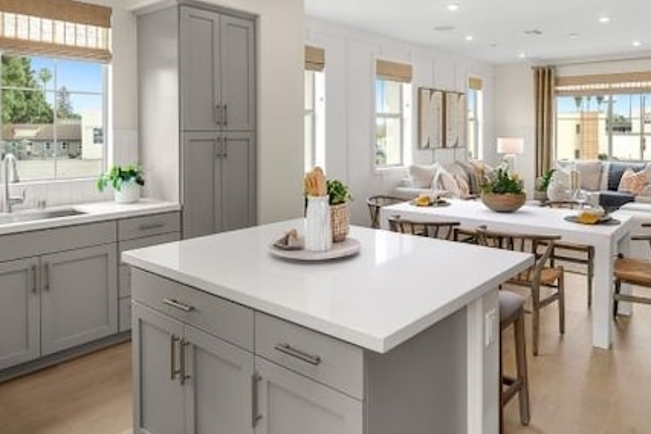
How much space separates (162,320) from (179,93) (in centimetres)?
228

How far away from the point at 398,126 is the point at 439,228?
3940 millimetres

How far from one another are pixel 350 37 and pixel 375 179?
180cm

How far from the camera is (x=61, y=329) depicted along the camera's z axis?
135 inches

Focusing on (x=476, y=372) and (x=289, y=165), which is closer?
(x=476, y=372)

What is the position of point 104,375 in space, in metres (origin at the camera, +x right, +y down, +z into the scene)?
(-1.26, 0.90, 3.30)

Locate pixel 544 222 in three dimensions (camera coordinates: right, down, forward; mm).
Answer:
(1550, 36, 3892)

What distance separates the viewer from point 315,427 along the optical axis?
1.60 m

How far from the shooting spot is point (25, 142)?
4.01 m

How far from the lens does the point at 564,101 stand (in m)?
9.37

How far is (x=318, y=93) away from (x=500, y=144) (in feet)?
13.5

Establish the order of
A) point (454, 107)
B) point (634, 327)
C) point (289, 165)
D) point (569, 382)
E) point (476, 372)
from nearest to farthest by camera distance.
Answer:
point (476, 372) < point (569, 382) < point (634, 327) < point (289, 165) < point (454, 107)

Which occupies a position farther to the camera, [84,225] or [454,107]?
[454,107]

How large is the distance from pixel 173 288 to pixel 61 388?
5.01ft

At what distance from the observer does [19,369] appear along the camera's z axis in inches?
130

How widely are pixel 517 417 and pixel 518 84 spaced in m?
8.21

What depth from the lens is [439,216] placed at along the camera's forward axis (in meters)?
4.28

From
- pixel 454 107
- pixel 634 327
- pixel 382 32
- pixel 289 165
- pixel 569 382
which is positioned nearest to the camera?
pixel 569 382

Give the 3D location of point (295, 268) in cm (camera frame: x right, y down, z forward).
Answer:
(-11, 19, 205)

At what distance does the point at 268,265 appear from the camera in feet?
6.86

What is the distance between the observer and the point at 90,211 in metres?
3.72

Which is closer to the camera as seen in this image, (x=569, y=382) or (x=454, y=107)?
(x=569, y=382)

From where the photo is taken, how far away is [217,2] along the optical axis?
13.6ft
